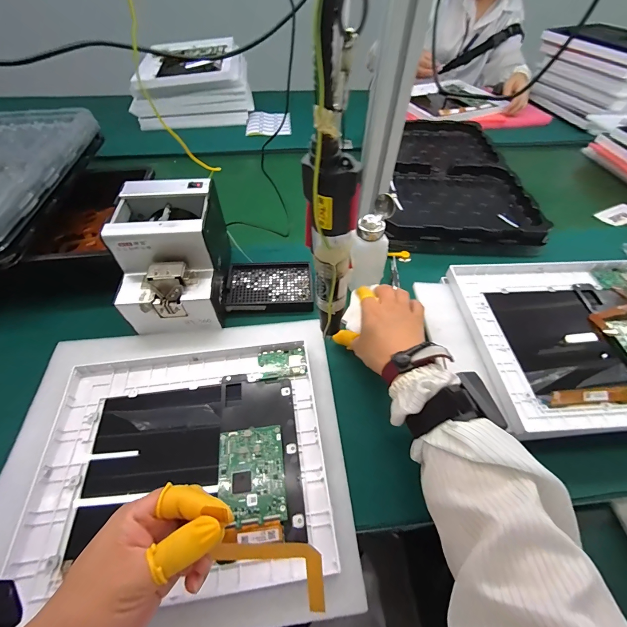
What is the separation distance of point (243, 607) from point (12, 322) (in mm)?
650

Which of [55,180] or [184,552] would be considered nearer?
[184,552]

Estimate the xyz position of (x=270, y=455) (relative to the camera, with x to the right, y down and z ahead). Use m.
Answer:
(-0.048, 0.161, 0.352)

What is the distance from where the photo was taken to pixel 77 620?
18.5 cm

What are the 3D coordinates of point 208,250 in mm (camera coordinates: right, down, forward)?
(-143, -85, 423)

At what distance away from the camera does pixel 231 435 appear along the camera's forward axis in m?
0.365

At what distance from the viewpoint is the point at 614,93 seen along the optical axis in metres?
0.901

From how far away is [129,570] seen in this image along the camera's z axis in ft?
0.653

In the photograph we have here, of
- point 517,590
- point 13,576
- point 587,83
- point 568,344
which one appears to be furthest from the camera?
point 568,344

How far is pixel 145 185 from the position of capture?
0.477 meters

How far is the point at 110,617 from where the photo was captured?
0.189 metres

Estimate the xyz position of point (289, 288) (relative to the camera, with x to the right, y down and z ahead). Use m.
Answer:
(-0.040, -0.041, 0.512)

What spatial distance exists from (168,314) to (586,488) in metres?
0.568

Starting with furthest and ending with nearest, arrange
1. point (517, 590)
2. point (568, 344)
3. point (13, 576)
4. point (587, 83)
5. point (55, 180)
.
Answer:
point (568, 344) → point (587, 83) → point (55, 180) → point (13, 576) → point (517, 590)

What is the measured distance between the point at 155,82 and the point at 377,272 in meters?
0.866

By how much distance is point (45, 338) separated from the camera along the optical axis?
0.632 meters

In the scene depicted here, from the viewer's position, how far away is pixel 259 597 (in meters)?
0.290

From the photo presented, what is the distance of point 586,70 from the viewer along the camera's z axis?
0.930 m

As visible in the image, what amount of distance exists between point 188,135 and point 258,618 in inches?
41.17

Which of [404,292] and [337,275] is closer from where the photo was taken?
[337,275]

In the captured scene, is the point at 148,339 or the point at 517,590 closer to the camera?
the point at 517,590

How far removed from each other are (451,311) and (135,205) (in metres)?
0.491

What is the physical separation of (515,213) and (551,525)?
0.590 meters
